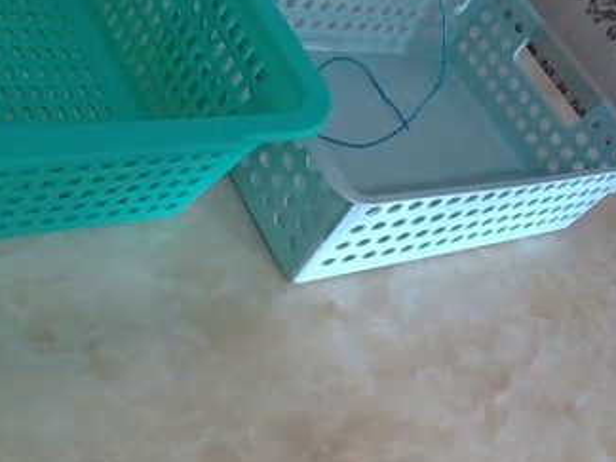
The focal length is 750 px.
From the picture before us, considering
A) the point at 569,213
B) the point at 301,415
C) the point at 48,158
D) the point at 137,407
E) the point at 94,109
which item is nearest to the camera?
the point at 48,158

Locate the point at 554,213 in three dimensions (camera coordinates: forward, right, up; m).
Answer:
(0.515, 0.171, 0.012)

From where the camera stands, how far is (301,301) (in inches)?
16.14

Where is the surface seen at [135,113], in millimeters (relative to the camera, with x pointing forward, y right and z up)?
(435, -97, 66)

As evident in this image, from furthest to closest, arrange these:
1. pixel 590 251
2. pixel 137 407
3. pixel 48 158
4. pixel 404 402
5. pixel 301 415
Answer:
1. pixel 590 251
2. pixel 404 402
3. pixel 301 415
4. pixel 137 407
5. pixel 48 158

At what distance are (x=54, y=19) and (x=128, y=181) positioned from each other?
0.174 m

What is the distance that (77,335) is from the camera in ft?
1.112

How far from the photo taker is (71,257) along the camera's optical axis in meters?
0.364

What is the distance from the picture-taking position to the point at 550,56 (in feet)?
1.889

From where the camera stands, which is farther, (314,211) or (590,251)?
(590,251)

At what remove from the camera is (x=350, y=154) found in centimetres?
50.6

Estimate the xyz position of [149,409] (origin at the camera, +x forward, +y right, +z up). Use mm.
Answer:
(331, -71, -80)

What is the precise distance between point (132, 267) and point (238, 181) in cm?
9.0

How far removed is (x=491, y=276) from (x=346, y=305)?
0.412ft

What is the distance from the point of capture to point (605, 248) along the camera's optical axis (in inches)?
22.99

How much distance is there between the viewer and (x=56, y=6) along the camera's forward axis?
1.530ft

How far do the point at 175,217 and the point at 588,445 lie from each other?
0.913ft

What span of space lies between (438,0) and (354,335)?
311 millimetres

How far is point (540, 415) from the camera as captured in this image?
43.5 cm

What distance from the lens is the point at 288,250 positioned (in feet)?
1.330

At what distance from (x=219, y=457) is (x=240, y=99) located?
173mm

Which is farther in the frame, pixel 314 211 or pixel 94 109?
pixel 94 109

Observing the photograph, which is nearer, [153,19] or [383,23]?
[153,19]
